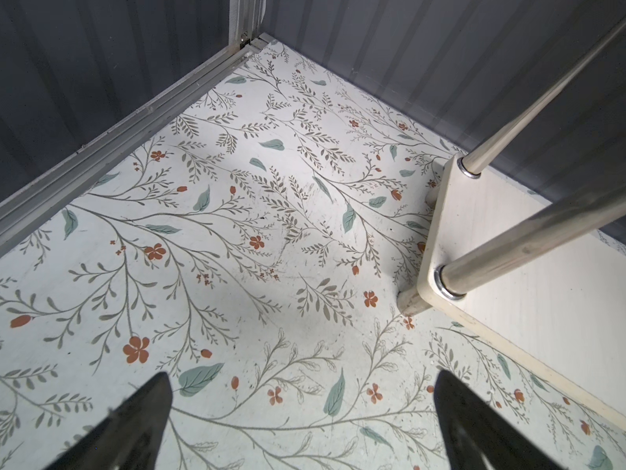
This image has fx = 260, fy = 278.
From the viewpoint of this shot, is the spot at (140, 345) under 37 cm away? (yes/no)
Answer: Yes
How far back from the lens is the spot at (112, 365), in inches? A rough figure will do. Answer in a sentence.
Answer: The z-distance from the camera to the spot at (112, 365) is 7 in.
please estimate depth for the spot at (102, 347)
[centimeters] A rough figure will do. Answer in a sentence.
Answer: Seen from the camera, the spot at (102, 347) lies at a depth of 19 cm.
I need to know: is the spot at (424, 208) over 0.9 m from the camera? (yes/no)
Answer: No
